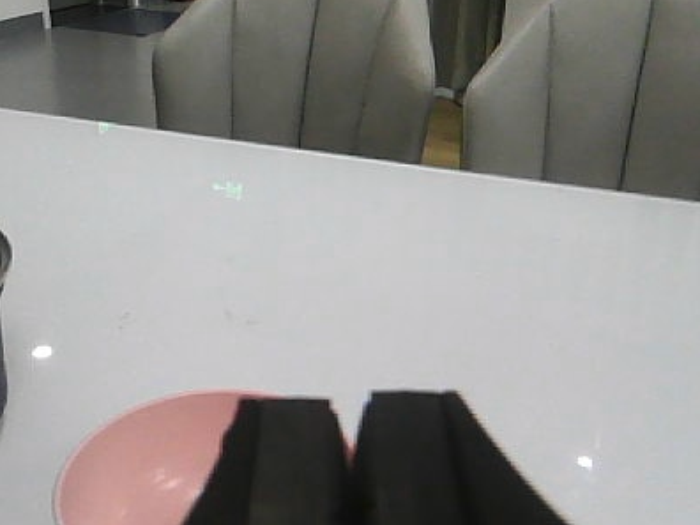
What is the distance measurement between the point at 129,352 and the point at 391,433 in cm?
50.9

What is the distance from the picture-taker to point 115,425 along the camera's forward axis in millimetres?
422

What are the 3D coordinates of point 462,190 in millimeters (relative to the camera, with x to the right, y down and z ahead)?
(116, -75, 900)

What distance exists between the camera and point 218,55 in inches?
57.30

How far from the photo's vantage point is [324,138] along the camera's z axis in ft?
4.871

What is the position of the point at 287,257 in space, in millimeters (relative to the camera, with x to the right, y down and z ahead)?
(-53, -5, 738)

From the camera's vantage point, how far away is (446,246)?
2.530 feet

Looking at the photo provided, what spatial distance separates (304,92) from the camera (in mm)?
1492

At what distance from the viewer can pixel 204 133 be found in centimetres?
147.8

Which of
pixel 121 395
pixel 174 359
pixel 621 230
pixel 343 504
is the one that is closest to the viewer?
pixel 343 504

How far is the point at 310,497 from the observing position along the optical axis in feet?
0.294

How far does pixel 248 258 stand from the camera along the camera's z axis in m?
0.730

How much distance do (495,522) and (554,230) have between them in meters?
0.753

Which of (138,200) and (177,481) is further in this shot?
(138,200)

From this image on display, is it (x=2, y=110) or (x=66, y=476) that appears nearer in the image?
(x=66, y=476)

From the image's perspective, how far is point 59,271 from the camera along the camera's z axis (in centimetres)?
69.3

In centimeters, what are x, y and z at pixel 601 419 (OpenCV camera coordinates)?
(15.5, 9.7, 54.8)

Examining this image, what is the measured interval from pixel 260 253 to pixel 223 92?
0.800 metres

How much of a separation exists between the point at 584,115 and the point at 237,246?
2.494 feet

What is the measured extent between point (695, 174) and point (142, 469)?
106.7 cm

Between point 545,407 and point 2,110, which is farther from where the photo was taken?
point 2,110

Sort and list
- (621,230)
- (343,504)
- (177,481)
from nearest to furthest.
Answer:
1. (343,504)
2. (177,481)
3. (621,230)

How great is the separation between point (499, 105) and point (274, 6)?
0.442m
